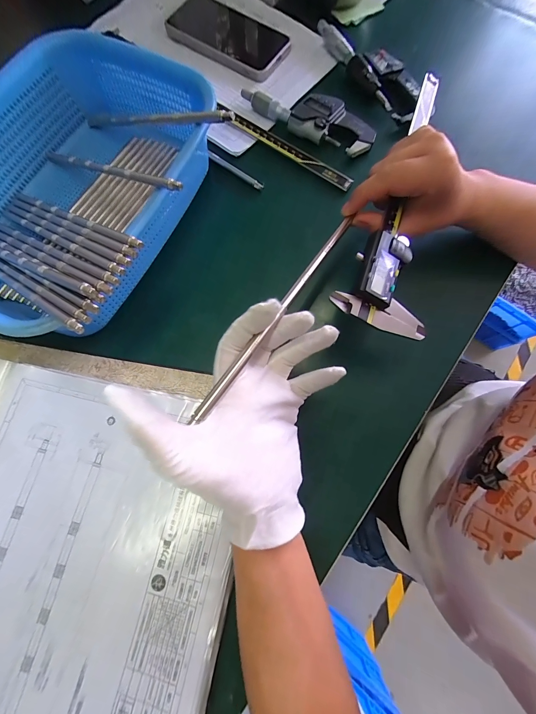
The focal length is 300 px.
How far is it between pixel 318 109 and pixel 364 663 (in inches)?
42.08

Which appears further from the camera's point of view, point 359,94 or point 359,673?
point 359,673

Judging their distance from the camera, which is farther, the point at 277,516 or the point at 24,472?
the point at 24,472

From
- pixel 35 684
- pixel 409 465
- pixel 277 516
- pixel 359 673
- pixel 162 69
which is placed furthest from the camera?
pixel 359 673

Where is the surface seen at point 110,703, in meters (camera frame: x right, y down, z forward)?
(-0.107, 0.234, 0.202)

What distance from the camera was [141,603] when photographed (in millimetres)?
216

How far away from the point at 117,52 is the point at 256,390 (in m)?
0.345

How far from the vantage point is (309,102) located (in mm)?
325

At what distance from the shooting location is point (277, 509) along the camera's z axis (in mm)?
183

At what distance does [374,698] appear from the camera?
62.7 cm

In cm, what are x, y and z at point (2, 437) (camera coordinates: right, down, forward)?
(-21.7, 6.5, 24.0)

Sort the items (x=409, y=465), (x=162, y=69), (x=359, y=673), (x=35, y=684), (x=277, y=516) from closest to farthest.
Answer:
(x=277, y=516) → (x=35, y=684) → (x=162, y=69) → (x=409, y=465) → (x=359, y=673)

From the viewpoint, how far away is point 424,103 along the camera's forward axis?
0.277 meters

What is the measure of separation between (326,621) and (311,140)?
44.8 centimetres

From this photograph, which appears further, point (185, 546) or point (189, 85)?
point (189, 85)

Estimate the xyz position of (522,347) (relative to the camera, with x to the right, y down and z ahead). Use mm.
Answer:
(859, -31, 1008)

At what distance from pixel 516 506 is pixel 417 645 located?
3.029 feet

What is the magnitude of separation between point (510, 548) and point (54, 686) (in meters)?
0.311

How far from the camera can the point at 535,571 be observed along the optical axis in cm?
16.2

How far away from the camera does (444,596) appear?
280 millimetres

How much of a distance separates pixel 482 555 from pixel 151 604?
22.8 cm

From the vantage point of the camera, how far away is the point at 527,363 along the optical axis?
101.4 cm

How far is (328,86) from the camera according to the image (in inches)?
13.65
